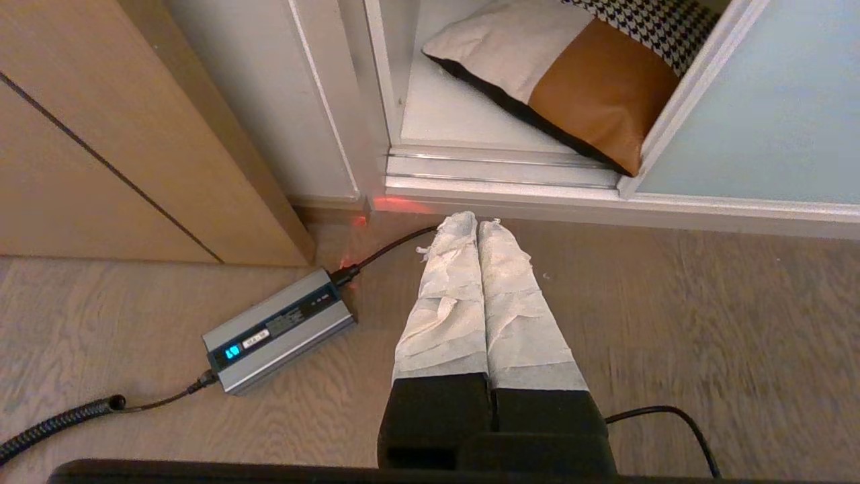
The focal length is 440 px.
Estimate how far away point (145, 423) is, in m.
0.664
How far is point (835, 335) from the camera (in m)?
0.689
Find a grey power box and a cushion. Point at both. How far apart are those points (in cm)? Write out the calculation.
Grey power box: pixel (303, 314), depth ≈ 67.3 cm
Cushion: pixel (578, 62), depth ≈ 67.2 cm
Difference in the image plane ≈ 57.6 cm
Depth difference = 67.3 − 67.2 = 0.1 cm
Distance = √(difference in the image plane² + depth difference²) = √(57.6² + 0.1²) = 57.6 cm
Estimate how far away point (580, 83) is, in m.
0.661
